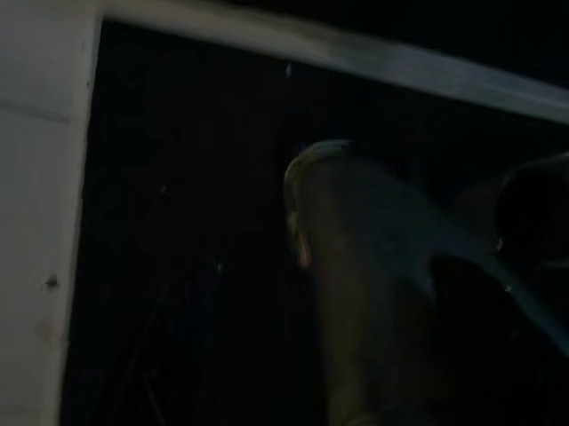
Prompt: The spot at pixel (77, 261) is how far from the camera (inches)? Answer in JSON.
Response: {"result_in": 20.7}

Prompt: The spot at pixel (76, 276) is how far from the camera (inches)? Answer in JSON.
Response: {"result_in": 20.9}

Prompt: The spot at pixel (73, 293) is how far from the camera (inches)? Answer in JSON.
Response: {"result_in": 21.1}

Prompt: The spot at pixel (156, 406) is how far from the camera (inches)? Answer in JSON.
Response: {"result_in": 2.5}

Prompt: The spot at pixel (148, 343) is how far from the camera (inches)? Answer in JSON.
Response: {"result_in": 2.8}

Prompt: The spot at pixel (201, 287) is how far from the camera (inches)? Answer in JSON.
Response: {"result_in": 3.6}

